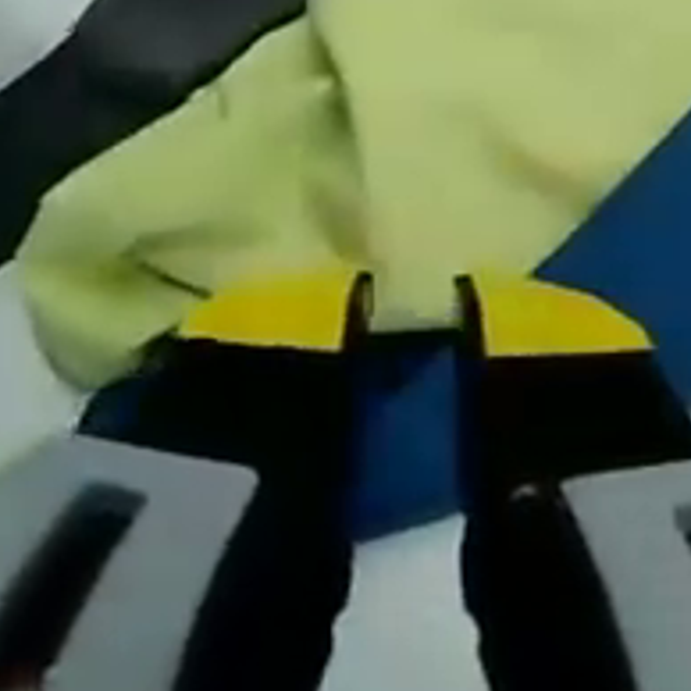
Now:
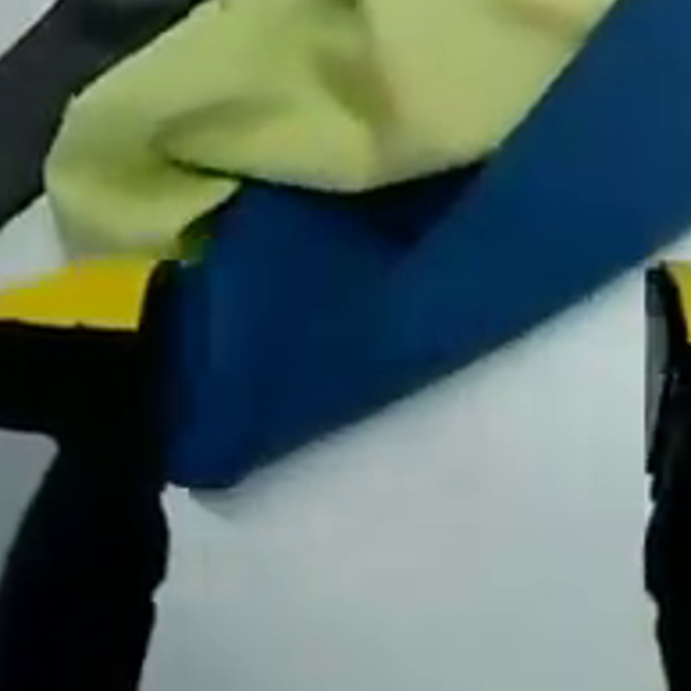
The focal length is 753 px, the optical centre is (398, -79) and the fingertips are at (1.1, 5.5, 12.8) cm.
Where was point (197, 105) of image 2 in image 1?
[171, 225]
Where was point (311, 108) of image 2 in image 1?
[294, 240]
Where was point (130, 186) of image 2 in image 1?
[103, 289]
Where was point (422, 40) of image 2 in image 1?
[419, 189]
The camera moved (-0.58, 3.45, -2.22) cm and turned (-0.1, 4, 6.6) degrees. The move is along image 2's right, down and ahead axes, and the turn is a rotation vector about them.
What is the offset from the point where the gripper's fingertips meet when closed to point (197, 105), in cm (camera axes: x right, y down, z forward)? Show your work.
In image 1: (171, 225)
Lens distortion: too large to triangulate
Estimated depth ≈ 20.2 cm
Right of the camera ≈ -5.7 cm
Down from the camera ≈ 5.2 cm
From the fingertips = (right, down, depth) - fingertips = (-5.7, 5.2, 20.2) - (1.1, 5.5, 12.8) = (-6.8, -0.3, 7.4) cm
Between the fingers? no
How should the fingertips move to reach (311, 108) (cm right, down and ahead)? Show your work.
In image 1: (294, 240)
Lens distortion: too large to triangulate
Estimated depth ≈ 20.5 cm
Right of the camera = (x - centre x) × depth / focal length = (311 - 398) × 20.5 / 753 = -2.4 cm
Down from the camera = (y - centre y) × depth / focal length = (108 - (-79)) × 20.5 / 753 = 5.1 cm
From the fingertips = (right, down, depth) - fingertips = (-2.4, 5.1, 20.5) - (1.1, 5.5, 12.8) = (-3.5, -0.4, 7.7) cm
Between the fingers? no
